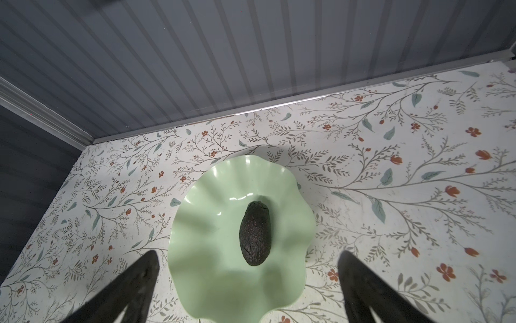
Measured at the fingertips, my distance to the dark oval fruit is 18.0 centimetres.
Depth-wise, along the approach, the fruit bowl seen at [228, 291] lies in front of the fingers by 9.1 centimetres.
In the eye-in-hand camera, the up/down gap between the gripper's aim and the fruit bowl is 19.2 centimetres down.
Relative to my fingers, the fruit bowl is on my left.
